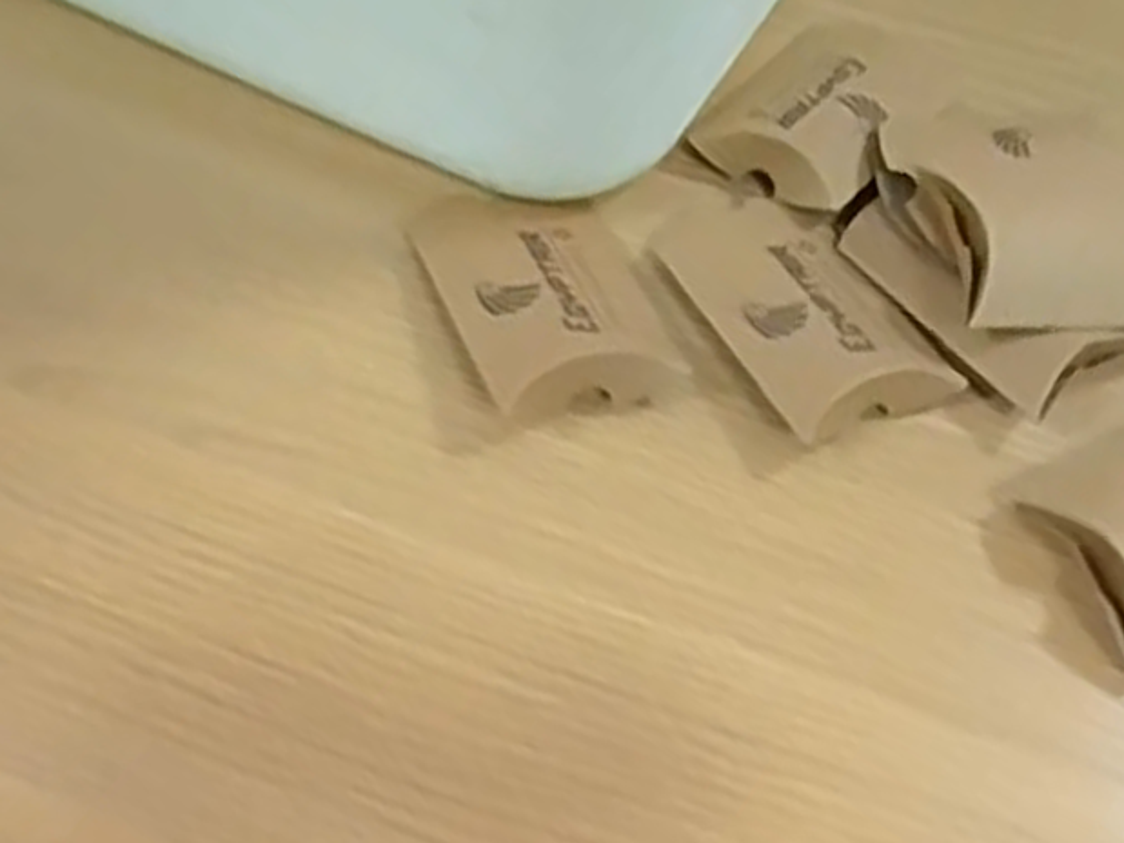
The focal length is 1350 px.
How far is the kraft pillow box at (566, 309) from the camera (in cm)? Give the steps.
Edges: (449, 196), (563, 410)
Actual size ≈ 7.0 cm
Size in pixels = √((563 - 449)² + (410 - 196)²) = 242 px
Depth = focal length × actual size / size in pixels = 1350 × 7.0 / 242 = 39.0 cm
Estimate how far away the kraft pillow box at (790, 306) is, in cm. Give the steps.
Edges: (705, 201), (893, 415)
Actual size ≈ 8.4 cm
Size in pixels = √((893 - 705)² + (415 - 201)²) = 285 px
Depth = focal length × actual size / size in pixels = 1350 × 8.4 / 285 = 39.8 cm
